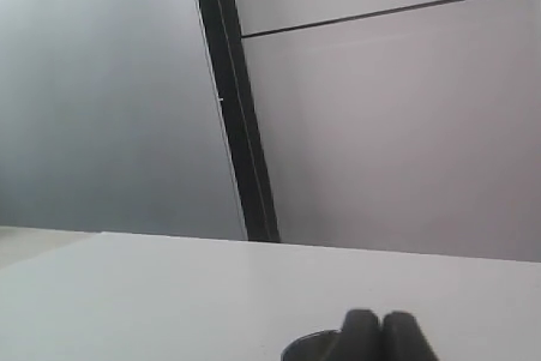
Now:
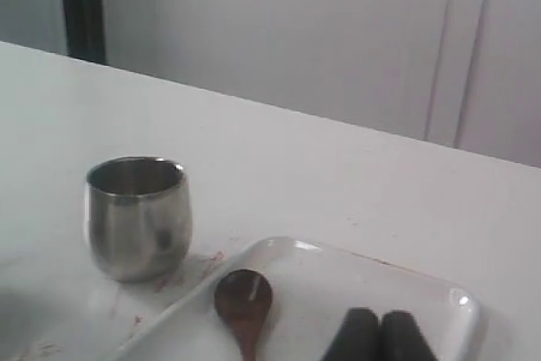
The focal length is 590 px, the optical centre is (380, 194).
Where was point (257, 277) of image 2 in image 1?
out of view
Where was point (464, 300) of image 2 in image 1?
out of view
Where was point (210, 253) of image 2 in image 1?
out of view
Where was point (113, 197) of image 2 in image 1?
out of view
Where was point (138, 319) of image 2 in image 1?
out of view
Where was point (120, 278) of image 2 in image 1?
out of view
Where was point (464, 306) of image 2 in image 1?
out of view
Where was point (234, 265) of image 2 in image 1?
out of view
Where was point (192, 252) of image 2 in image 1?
out of view
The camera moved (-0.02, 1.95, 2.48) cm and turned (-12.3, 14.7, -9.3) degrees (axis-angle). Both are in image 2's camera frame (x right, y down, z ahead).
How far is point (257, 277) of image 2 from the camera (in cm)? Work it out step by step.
Match in image 1: out of view, so can't triangulate
Depth by eye ≈ 44.3 cm
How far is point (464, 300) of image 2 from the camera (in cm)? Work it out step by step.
Match in image 1: out of view, so can't triangulate
Depth by eye ≈ 47.5 cm
